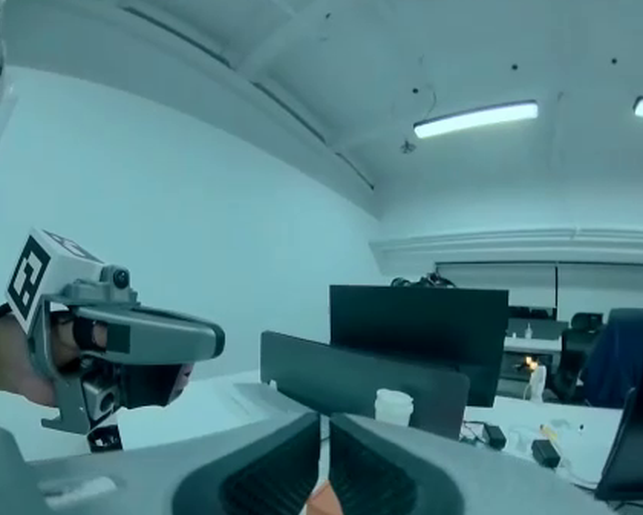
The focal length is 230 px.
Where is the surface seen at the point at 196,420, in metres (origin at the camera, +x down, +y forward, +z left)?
(0.488, 0.552, 0.393)

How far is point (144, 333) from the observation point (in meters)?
0.122

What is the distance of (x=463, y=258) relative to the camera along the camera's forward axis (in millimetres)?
3225

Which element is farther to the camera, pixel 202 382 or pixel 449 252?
pixel 449 252

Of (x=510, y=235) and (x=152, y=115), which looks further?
(x=510, y=235)

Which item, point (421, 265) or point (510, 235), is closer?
point (510, 235)

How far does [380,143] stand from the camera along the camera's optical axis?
3.210 meters

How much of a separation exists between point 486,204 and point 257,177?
296.4 cm

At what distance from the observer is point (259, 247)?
79.73 inches

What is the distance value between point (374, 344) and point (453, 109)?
3.026 meters

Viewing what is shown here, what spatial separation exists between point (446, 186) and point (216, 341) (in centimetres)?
386.7

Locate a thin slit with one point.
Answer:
(322,426)

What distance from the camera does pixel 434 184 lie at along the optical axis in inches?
133.72

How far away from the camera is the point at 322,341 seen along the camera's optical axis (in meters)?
2.438

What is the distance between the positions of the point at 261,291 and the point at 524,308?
356.2 cm

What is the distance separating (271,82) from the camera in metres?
2.392

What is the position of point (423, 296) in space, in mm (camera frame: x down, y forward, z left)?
(119, 694, -327)

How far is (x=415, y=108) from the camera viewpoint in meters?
2.507
